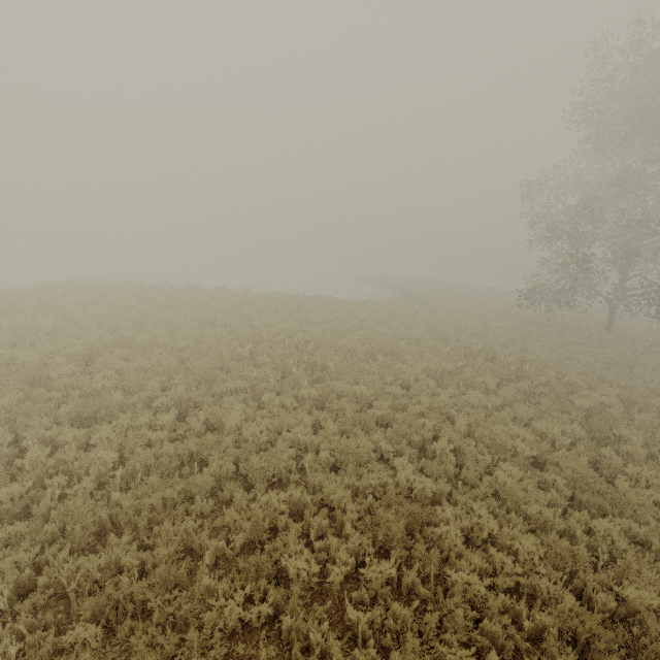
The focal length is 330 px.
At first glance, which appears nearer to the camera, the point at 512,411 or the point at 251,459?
the point at 251,459

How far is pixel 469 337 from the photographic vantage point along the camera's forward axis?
1764 centimetres

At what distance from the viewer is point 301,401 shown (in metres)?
10.2

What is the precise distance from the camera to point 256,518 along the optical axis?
560 cm

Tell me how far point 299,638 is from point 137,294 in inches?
772

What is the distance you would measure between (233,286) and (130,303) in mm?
11136

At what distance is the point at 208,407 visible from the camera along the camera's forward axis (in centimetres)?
881

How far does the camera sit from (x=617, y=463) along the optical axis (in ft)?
26.8

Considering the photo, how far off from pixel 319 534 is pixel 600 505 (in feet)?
20.2

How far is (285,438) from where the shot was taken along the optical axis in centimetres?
796

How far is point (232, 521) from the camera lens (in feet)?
17.9

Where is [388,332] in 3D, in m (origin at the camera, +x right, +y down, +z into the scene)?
(3.30, 0.15, 18.67)

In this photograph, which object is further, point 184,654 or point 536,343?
point 536,343

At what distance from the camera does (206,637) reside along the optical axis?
156 inches

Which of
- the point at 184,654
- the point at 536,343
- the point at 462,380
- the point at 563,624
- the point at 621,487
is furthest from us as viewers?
the point at 536,343

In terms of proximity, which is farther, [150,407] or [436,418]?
[436,418]

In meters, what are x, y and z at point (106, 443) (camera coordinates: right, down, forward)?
(-4.76, 2.43, 7.04)

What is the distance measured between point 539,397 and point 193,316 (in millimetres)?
15415

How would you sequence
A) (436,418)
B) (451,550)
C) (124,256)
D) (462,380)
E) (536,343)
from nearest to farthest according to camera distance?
(451,550)
(436,418)
(462,380)
(536,343)
(124,256)

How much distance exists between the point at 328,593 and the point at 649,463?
8.95 m

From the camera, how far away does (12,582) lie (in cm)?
439
